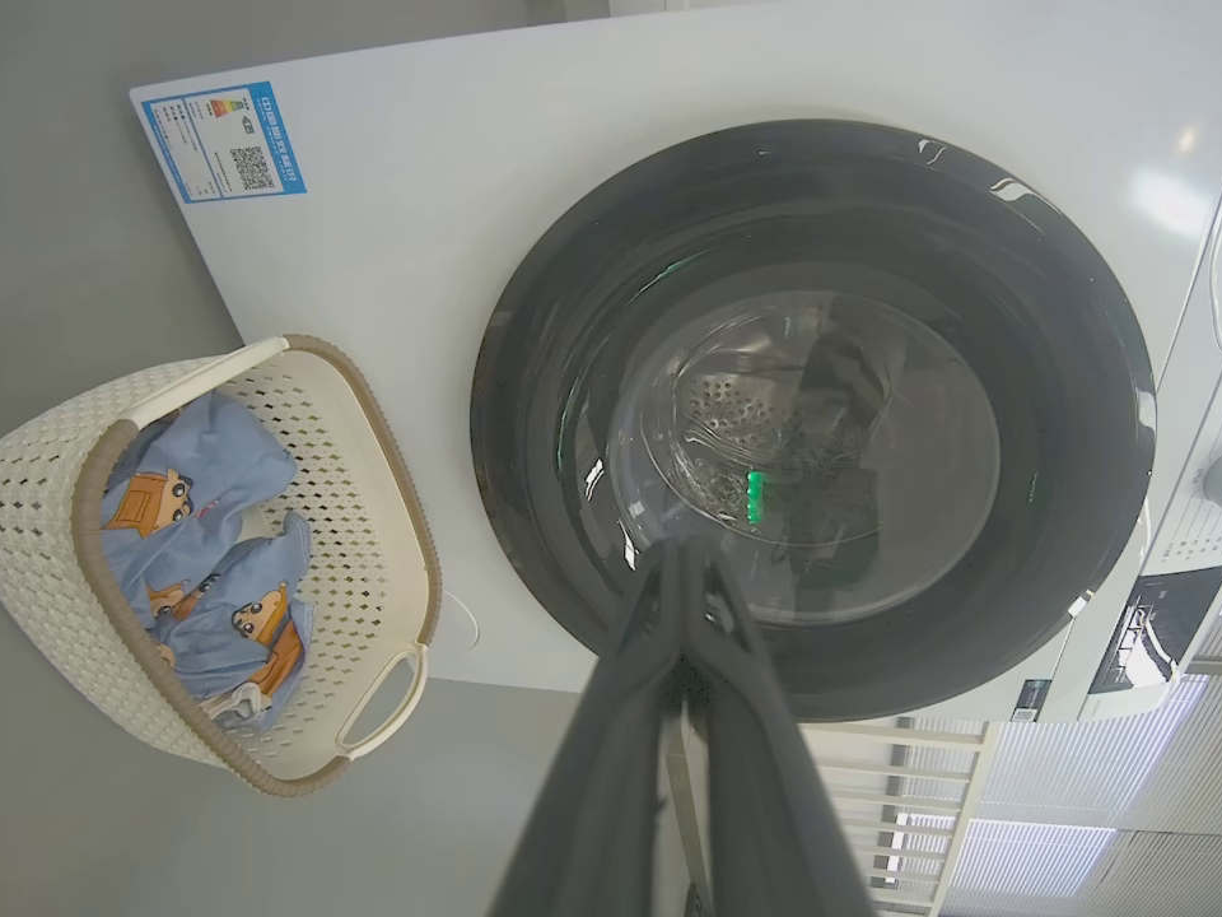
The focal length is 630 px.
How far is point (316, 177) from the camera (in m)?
0.410
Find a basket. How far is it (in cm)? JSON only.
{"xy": [35, 482], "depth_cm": 30.7}
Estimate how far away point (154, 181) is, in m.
0.444
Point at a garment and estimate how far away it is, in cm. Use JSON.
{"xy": [238, 625], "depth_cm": 45.2}
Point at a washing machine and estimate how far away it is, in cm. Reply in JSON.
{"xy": [861, 288], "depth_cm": 40.8}
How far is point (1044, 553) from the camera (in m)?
0.458
